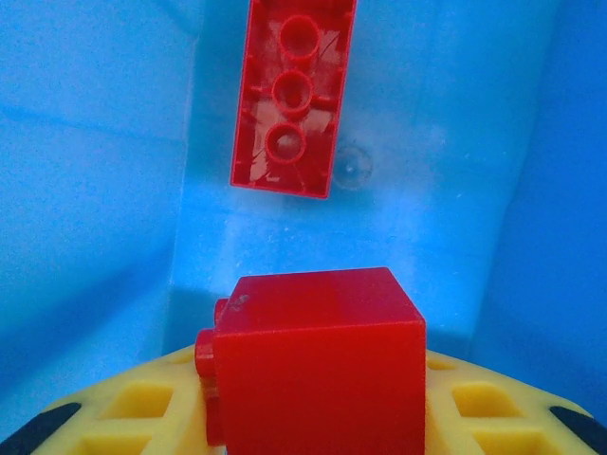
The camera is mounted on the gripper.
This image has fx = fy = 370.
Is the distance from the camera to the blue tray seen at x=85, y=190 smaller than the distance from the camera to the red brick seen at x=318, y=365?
No.
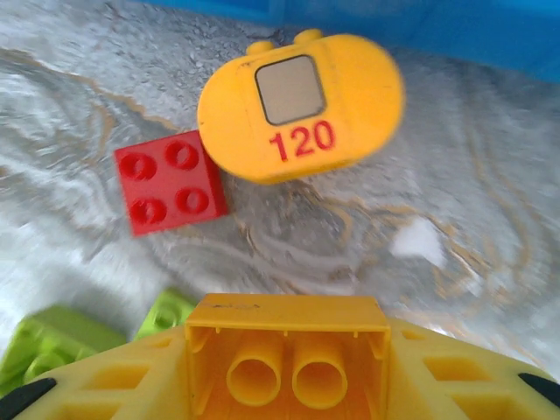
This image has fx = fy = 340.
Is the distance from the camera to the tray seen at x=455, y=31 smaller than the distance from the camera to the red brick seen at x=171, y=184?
Yes.
